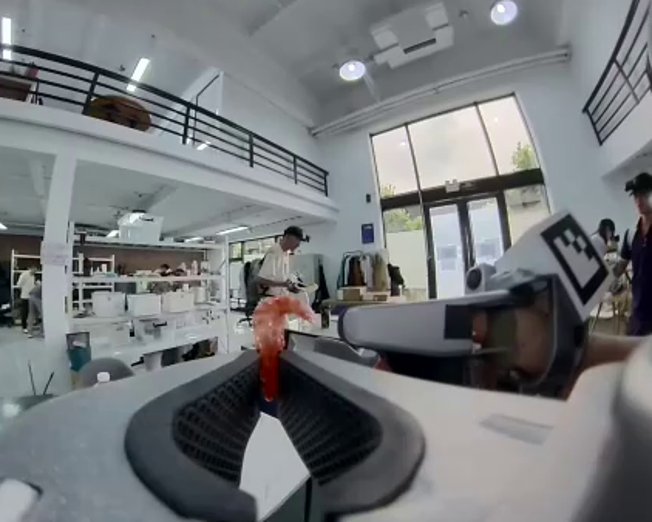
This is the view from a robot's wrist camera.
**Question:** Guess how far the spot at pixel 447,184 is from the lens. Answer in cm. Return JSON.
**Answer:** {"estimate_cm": 491.3}

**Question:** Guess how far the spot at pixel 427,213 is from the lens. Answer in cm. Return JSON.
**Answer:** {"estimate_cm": 513.5}

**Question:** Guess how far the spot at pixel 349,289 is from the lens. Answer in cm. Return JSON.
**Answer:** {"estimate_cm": 444.7}

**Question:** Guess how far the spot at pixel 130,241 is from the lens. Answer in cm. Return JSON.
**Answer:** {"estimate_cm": 192.6}

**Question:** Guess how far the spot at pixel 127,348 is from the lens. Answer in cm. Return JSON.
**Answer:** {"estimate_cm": 198.1}

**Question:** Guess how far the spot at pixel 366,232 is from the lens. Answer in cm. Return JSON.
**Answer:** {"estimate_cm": 542.6}

